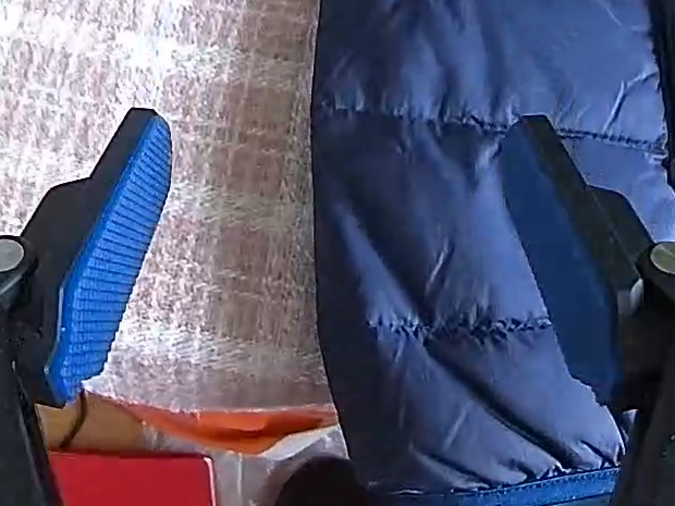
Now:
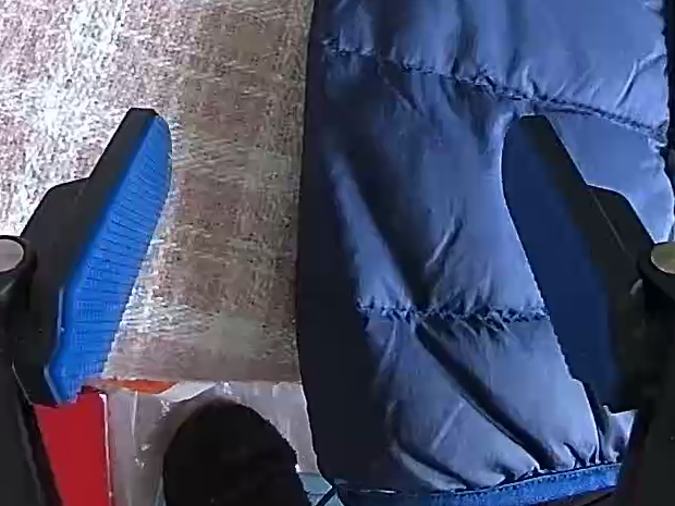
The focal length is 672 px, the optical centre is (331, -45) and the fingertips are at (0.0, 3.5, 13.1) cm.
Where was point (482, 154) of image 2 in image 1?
[470, 182]
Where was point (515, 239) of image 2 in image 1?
[517, 253]
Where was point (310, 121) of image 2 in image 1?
[316, 171]
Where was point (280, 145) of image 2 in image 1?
[300, 196]
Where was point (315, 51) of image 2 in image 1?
[316, 112]
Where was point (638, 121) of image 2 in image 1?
[633, 138]
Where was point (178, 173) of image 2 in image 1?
[213, 225]
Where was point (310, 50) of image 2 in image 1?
[313, 112]
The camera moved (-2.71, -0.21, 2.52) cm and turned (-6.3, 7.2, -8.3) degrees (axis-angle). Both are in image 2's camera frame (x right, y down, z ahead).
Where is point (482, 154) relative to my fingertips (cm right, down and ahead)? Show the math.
In image 1: (470, 182)
Lens distortion: noticeable, but triangulation still works here
Corrected for the turn = (470, 182) rotated by (6.3, -7.2, 8.3) degrees = (354, 111)
Parallax in x = 354 - 482 = -128 px
Pixels from centre = 354 - 331 = 23 px
Depth = (focal length * move right - pixels from centre * move ahead) / parallax = (672 * (-2.71) - 23 * 2.52) / (-128) = (-1821.12 - 57.96) / (-128) = -1879.08 / (-128) = 14.7 cm
Right of the camera ~ 3.5 cm
Down from the camera ~ 4.6 cm
Offset = (right, down, depth) - fingertips = (3.5, 4.6, 14.7) - (0.0, 3.5, 13.1) = (3.5, 1.1, 1.6) cm
Between the fingers? maybe
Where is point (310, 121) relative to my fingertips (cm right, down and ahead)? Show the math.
In image 1: (316, 171)
Lens distortion: small
Corrected for the turn = (316, 171) rotated by (6.3, -7.2, 8.3) degrees = (207, 84)
Parallax in x = 207 - 310 = -103 px
Pixels from centre = 207 - 331 = -124 px
Depth = (focal length * move right - pixels from centre * move ahead) / parallax = (672 * (-2.71) - (-124) * 2.52) / (-103) = (-1821.12 - (-312.48)) / (-103) = -1508.64 / (-103) = 14.6 cm
Right of the camera = (x - centre x) * depth / focal length = (310 - 331) * 14.6 / 672 = -0.5 cm
Down from the camera = (y - centre y) * depth / focal length = (121 - (-45)) * 14.6 / 672 = 3.6 cm
Offset = (right, down, depth) - fingertips = (-0.5, 3.6, 14.6) - (0.0, 3.5, 13.1) = (-0.5, 0.1, 1.5) cm
Between the fingers? no
